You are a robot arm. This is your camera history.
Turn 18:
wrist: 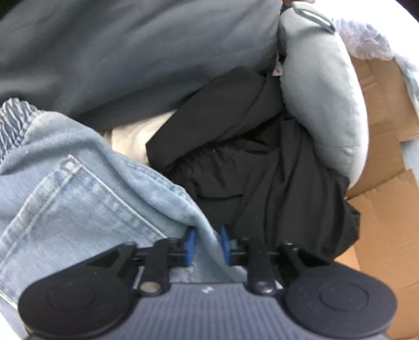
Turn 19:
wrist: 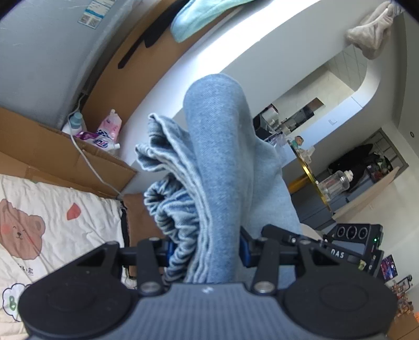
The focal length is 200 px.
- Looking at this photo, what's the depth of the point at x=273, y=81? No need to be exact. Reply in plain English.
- Close to 22in.
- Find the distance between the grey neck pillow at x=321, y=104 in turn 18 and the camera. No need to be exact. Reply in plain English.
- Approximately 6in.
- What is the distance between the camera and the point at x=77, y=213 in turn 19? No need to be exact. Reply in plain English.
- It's about 24in away.
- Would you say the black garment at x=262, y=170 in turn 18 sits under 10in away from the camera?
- Yes.
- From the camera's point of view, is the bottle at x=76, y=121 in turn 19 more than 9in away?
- Yes.
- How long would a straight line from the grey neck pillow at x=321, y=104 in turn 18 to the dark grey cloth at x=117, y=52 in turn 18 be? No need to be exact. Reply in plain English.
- Just about 7in.
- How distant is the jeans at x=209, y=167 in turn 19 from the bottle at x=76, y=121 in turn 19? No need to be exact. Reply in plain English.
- 28in or so.
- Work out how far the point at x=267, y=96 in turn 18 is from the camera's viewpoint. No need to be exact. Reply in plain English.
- That's 8in.
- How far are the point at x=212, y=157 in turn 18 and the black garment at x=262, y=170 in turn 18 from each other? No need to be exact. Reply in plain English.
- Straight line: 2in.
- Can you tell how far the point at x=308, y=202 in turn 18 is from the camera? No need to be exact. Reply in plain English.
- Approximately 7in.
